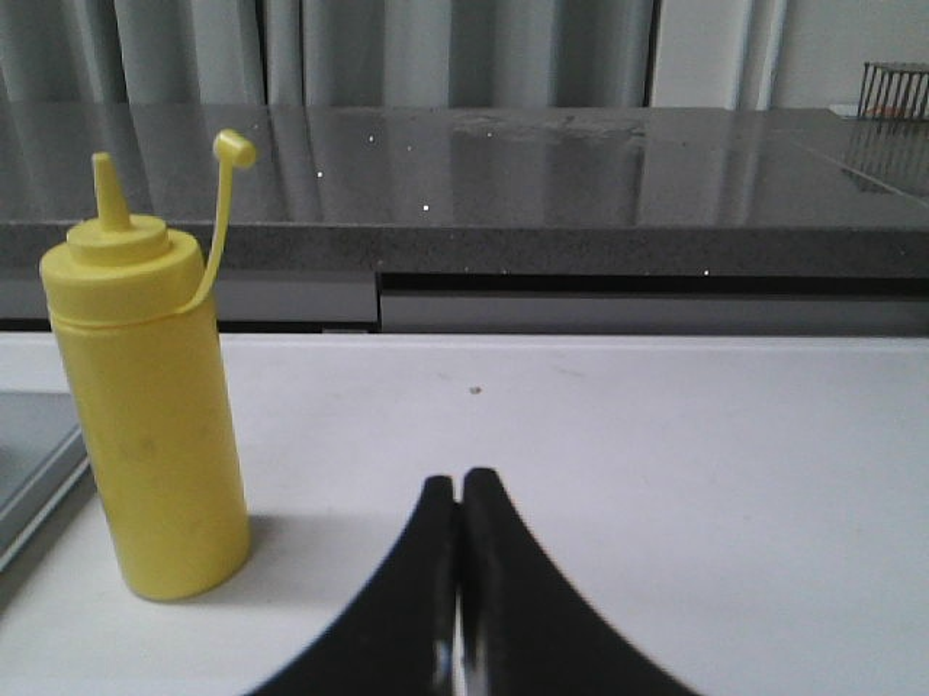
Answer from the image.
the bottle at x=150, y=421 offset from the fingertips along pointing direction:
16.7 cm.
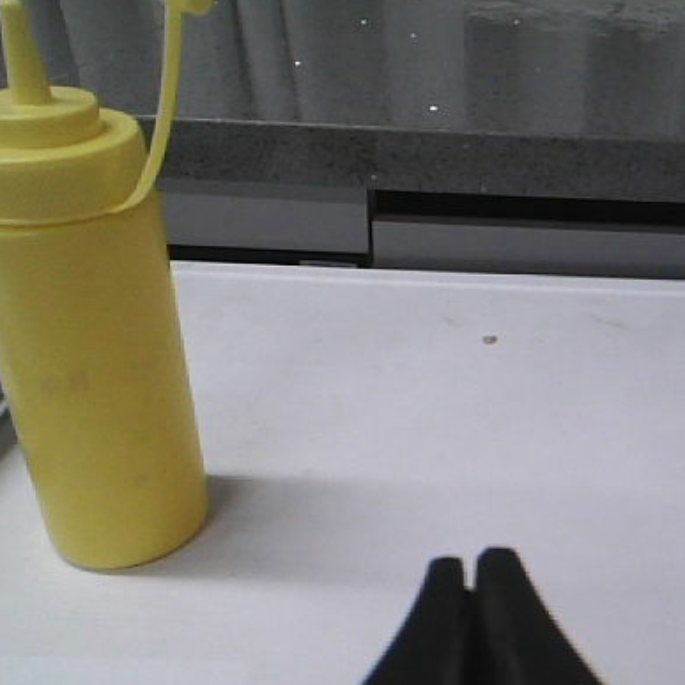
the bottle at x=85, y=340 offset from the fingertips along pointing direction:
17.2 cm.
